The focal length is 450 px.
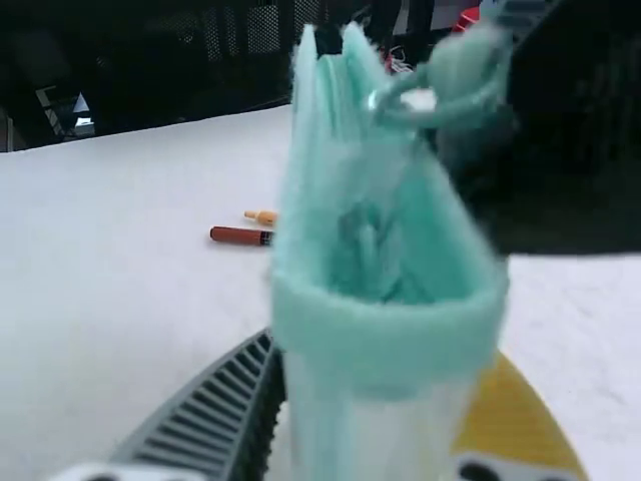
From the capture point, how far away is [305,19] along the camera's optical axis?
59.8 centimetres

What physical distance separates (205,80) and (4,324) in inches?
16.43

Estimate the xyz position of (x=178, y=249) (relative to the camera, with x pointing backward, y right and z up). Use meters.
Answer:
(-0.368, -0.115, -0.007)

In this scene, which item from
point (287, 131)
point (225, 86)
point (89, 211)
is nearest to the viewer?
point (89, 211)

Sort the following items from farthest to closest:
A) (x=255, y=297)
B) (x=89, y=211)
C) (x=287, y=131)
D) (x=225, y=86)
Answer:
1. (x=225, y=86)
2. (x=287, y=131)
3. (x=89, y=211)
4. (x=255, y=297)

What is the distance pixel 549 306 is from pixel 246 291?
21.7cm

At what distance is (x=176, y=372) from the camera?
28.6 cm

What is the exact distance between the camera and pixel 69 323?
31.9 centimetres

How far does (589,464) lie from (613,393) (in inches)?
2.04

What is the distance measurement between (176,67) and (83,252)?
33.2 cm

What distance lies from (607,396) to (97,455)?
298 mm

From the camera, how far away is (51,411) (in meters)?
0.272

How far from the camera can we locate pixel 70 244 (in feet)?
1.232

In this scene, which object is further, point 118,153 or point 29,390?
point 118,153

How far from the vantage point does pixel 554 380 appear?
281mm

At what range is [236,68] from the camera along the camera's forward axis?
24.49 inches

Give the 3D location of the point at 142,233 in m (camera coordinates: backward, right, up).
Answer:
(-0.382, -0.149, 0.005)

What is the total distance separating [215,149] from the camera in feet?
1.539

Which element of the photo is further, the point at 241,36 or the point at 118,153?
the point at 241,36

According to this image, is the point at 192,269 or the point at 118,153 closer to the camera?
the point at 192,269

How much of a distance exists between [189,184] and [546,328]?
32.2cm

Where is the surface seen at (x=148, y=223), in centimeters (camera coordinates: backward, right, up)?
(-39.1, -14.8, 1.4)

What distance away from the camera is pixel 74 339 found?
0.309 meters
